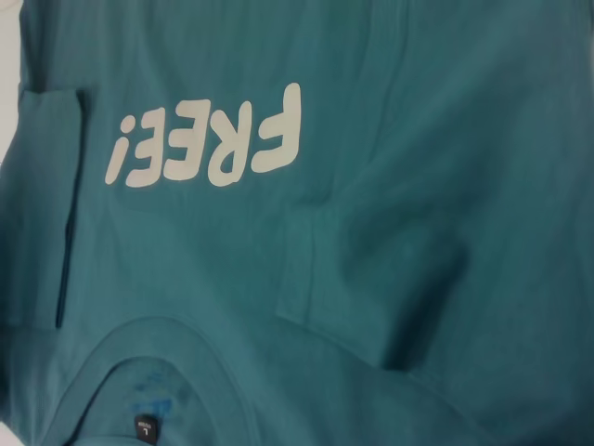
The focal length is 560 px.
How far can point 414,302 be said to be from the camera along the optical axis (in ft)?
0.757

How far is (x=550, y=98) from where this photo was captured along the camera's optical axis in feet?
0.706

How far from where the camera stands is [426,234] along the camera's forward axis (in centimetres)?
23.4

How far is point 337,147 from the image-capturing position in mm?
280

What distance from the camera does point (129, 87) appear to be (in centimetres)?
41.4

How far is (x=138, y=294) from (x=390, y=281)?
186 mm

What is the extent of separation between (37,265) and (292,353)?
26.6cm

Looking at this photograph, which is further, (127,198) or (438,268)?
(127,198)

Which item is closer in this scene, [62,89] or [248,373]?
[248,373]

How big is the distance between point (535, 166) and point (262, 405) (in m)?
0.165

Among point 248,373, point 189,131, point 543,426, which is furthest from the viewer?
point 189,131

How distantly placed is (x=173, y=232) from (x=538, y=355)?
22.3 cm

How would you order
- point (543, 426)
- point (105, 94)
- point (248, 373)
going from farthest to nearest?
1. point (105, 94)
2. point (248, 373)
3. point (543, 426)

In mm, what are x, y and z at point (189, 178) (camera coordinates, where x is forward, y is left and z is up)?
(349, 70, 29)

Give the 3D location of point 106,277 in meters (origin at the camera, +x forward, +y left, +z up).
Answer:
(0.384, 0.133, -0.035)

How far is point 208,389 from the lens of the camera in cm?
30.2

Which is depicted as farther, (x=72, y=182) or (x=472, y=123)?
(x=72, y=182)

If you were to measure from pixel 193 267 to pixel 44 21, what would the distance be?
0.333 meters

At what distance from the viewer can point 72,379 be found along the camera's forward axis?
38.5cm

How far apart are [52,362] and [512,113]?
1.140 feet

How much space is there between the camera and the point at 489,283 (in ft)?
0.714

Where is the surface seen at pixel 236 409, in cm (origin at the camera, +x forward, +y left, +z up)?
(28.7, 3.4, -9.3)

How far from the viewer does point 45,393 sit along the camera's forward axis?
15.82 inches
